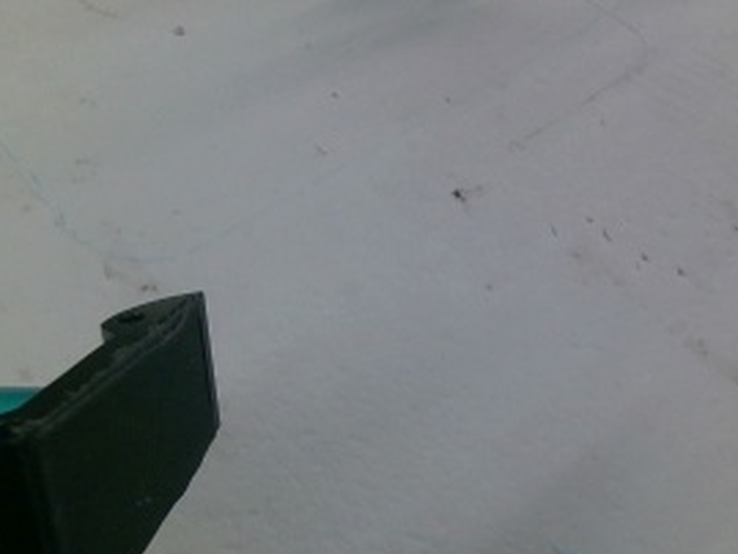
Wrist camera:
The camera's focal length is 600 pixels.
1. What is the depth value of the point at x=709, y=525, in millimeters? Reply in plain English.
156mm, roughly.
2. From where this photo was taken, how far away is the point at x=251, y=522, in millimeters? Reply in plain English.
Roughly 157mm.
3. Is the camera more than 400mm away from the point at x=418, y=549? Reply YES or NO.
NO
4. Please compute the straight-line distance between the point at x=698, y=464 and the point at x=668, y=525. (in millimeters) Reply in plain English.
I'd say 22mm.
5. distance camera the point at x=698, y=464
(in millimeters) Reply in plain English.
The camera is 166mm from the point at x=698, y=464.
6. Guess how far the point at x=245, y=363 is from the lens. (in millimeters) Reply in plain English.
Estimated at 184mm.
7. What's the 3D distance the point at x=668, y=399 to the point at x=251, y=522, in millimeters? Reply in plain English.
I get 129mm.
